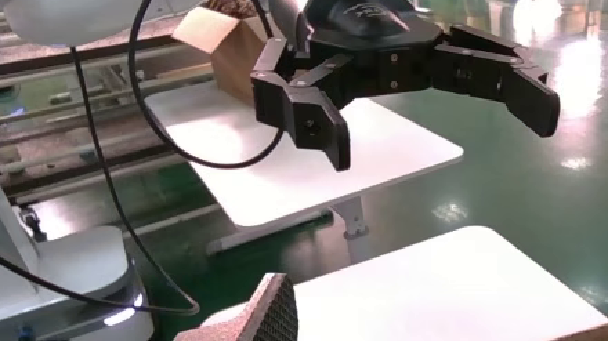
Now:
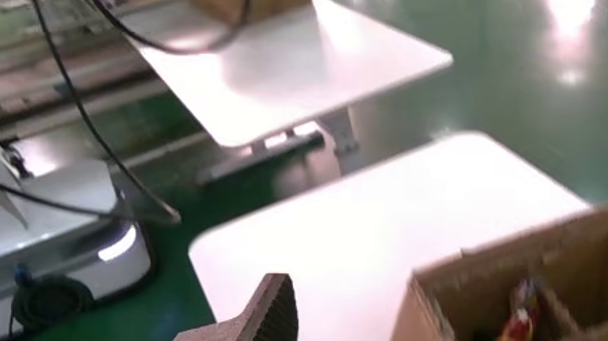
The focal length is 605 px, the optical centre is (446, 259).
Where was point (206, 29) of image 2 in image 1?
[230, 110]
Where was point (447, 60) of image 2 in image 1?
[458, 155]
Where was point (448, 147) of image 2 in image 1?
[455, 238]
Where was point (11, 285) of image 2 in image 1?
out of view
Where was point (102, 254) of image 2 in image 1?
[107, 321]
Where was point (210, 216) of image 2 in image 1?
[217, 286]
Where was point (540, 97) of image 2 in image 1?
[546, 187]
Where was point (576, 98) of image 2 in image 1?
[581, 189]
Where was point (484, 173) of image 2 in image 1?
[489, 266]
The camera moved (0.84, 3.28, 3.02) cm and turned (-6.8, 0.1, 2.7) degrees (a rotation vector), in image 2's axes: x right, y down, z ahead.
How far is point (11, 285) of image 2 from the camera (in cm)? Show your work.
Match in image 1: out of view, so can't triangulate
Depth by eye ≈ 169.9 cm
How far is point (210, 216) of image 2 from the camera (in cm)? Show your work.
Match in image 1: (217, 286)
Lens distortion: small
With the camera's turn undone = (217, 286) rotated by (6.8, -0.1, -2.7) degrees = (215, 225)
Shift in y = 225 - 216 = 9 px, too small to triangulate
Depth by eye ≈ 222.7 cm
